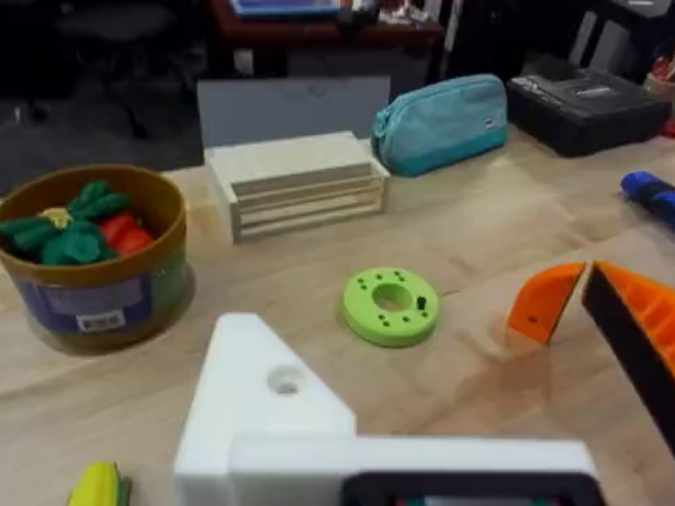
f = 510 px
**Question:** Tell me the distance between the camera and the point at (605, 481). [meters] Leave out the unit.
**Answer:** 0.362

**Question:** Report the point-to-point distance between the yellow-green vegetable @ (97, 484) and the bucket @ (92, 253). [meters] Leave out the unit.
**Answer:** 0.158

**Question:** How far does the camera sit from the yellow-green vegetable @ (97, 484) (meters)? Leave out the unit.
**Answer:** 0.312

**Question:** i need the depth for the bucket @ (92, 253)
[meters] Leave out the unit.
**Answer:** 0.378

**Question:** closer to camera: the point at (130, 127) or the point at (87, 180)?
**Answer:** point at (87, 180)

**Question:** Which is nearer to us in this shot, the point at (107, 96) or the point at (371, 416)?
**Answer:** point at (371, 416)

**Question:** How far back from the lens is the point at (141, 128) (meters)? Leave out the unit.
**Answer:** 2.429

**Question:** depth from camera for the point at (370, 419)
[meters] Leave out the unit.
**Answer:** 0.390

